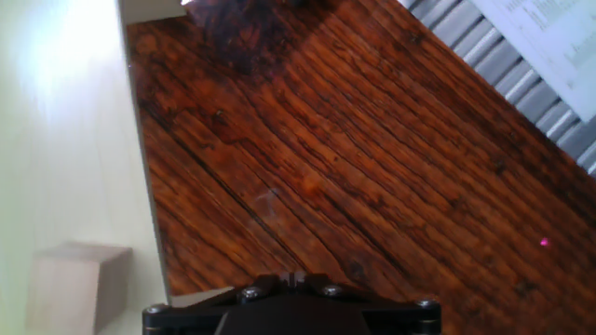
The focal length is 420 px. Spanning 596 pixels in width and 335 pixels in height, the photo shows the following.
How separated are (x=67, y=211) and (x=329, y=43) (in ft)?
1.292

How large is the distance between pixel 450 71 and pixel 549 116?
15.4 cm

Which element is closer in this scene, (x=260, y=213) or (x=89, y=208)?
(x=89, y=208)

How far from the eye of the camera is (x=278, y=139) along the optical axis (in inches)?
23.07

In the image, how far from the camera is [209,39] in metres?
0.580

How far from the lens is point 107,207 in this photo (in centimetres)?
32.7

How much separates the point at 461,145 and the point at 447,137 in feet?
0.075

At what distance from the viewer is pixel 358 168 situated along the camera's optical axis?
58.9 centimetres

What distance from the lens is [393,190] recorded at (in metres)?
0.591

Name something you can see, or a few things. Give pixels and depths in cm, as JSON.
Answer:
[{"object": "shelf", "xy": [64, 140], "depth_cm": 32.5}, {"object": "cube", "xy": [79, 278], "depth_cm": 28.9}]

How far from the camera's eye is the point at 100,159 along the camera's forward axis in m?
0.326

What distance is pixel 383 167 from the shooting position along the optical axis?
0.589m

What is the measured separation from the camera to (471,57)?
1.920 feet

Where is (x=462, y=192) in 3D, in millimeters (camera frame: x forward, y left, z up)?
(592, -227, -40)

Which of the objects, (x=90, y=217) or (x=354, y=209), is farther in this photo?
(x=354, y=209)

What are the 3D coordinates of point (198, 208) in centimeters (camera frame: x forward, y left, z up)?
(58.8, 14.3, -6.3)

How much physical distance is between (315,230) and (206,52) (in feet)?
0.949
